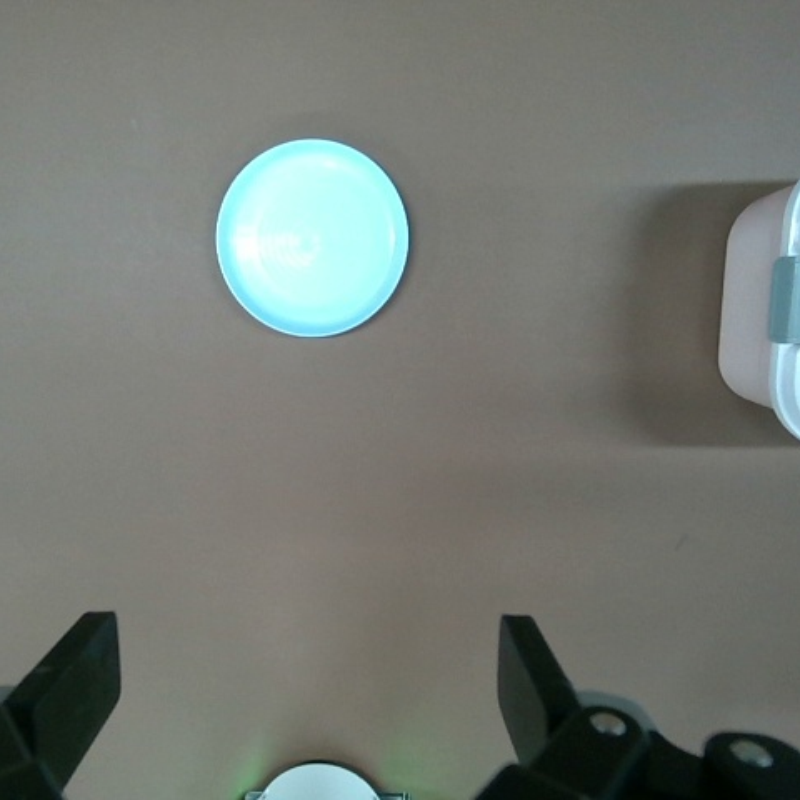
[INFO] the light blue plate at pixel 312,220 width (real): 18.7 centimetres
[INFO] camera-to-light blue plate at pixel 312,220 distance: 63.4 centimetres
